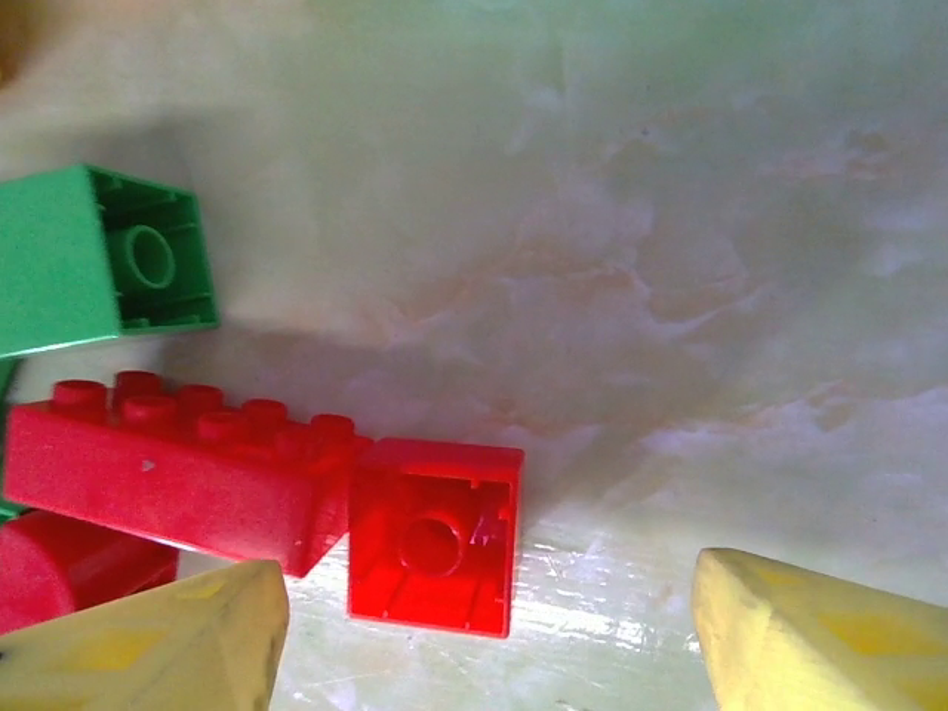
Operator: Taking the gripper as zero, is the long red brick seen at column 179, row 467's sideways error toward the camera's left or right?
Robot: left
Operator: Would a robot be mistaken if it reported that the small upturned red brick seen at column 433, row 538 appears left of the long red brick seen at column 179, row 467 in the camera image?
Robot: yes
